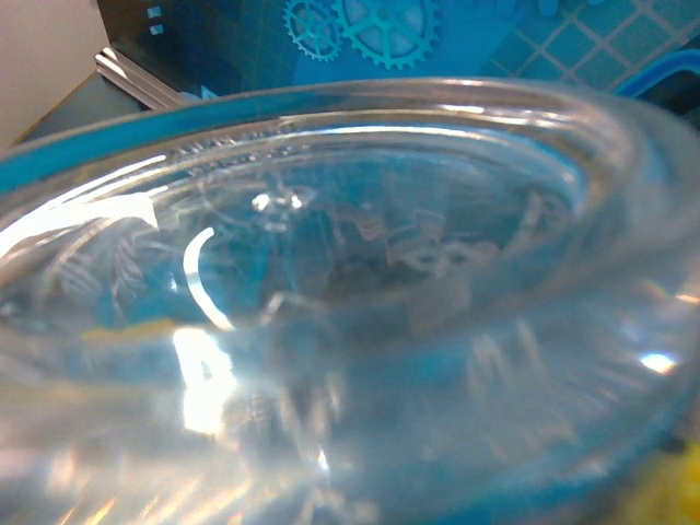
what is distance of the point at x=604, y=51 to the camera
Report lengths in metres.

0.361

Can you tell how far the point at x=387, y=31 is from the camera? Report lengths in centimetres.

45.3

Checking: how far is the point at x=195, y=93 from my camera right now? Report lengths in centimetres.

73.7

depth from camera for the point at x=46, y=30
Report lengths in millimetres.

1905

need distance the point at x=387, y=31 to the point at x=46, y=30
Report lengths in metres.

2.180

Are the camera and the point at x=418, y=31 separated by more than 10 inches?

yes

